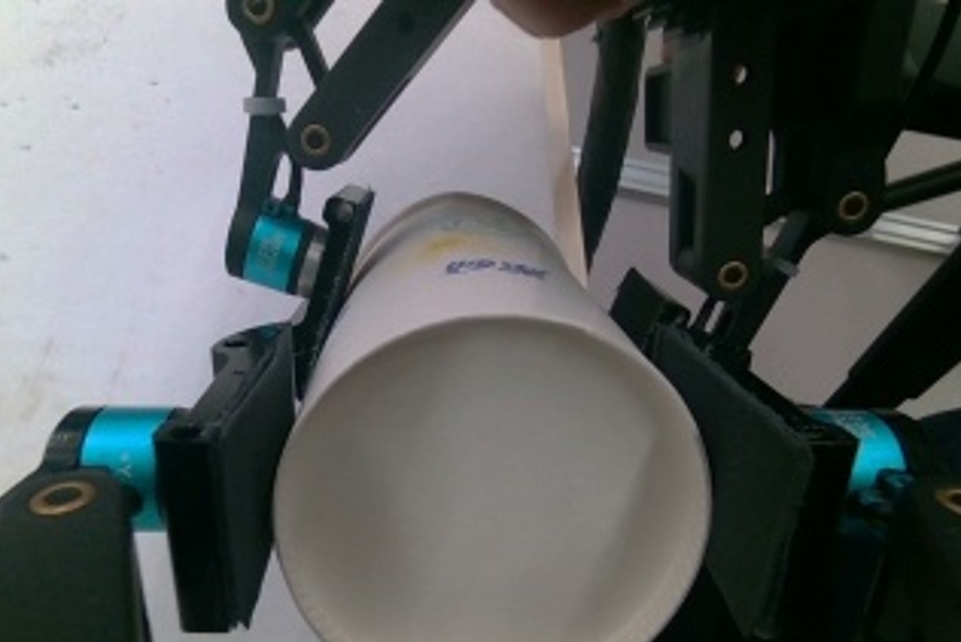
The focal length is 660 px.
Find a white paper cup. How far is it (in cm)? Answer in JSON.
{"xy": [491, 491], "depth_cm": 8.1}
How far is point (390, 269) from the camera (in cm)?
10.2
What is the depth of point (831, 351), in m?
1.063
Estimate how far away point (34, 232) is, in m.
0.228
